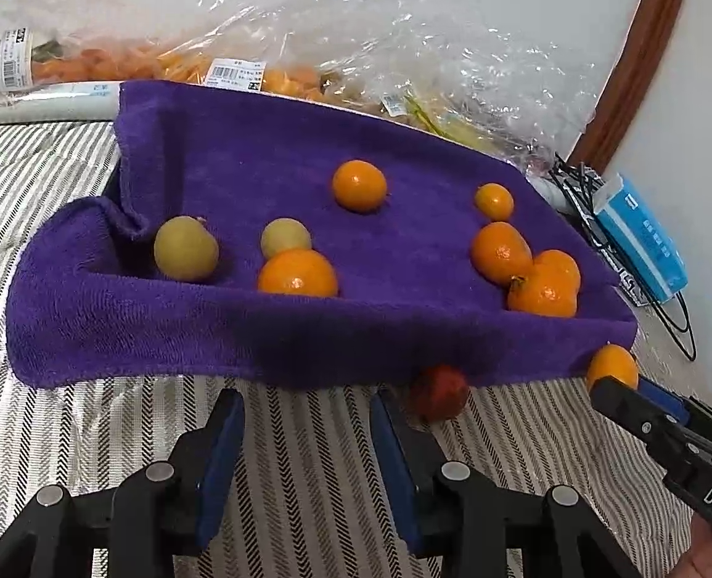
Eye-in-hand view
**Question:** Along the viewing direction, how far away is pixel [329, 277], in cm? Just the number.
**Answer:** 14.7

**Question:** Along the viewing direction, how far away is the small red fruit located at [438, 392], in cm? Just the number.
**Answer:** 14.4

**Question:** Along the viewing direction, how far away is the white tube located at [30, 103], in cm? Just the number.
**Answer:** 18.9

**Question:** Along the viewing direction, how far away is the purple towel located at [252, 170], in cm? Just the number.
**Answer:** 23.1

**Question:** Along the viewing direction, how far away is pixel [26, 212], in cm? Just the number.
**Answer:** 14.7

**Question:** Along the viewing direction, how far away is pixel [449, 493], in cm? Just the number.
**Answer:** 7.2

